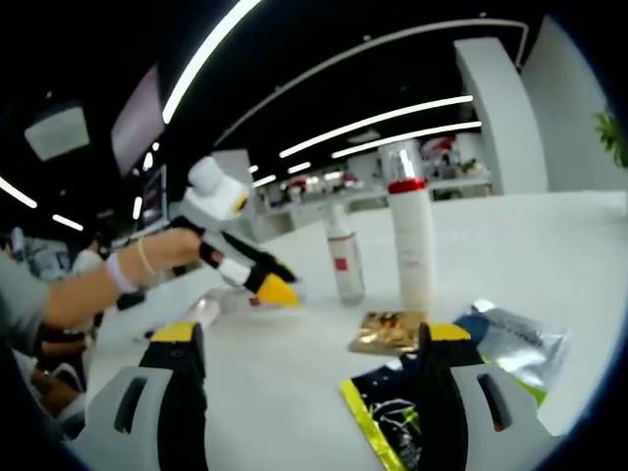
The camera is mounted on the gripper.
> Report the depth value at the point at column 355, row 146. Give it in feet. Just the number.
15
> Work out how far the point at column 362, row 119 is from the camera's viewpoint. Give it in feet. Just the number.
12
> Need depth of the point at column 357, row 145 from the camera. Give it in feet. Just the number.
15
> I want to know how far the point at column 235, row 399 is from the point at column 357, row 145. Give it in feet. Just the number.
17
